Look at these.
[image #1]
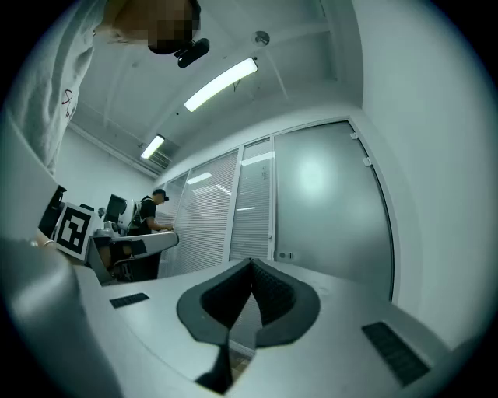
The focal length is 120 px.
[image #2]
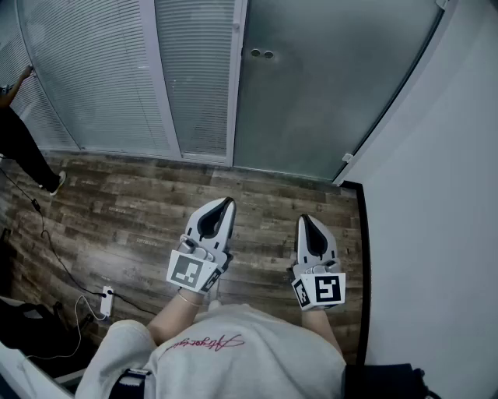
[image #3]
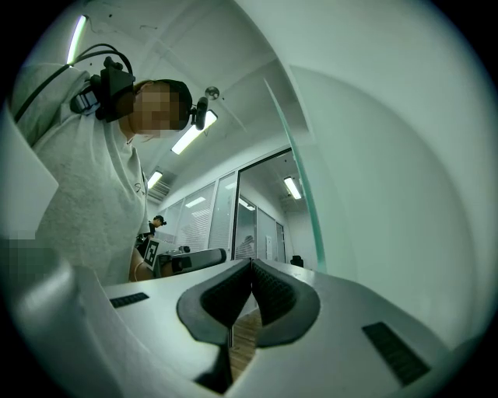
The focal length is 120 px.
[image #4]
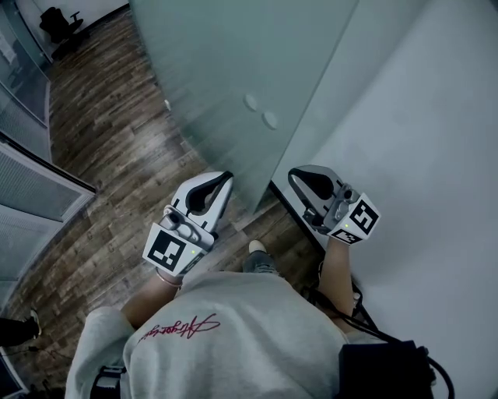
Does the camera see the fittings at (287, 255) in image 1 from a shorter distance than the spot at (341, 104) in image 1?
yep

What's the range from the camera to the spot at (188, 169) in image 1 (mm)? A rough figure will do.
~2154 mm

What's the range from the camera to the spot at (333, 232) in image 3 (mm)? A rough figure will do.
~741 mm

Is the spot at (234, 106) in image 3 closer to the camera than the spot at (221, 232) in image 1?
nope

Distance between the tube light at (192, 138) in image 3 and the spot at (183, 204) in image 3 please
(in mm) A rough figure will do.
~1487 mm

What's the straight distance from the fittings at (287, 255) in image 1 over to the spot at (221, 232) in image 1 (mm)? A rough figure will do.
~707 mm

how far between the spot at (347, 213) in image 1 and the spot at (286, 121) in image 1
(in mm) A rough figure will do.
~1268 mm

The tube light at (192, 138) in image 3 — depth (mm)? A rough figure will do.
~1746 mm

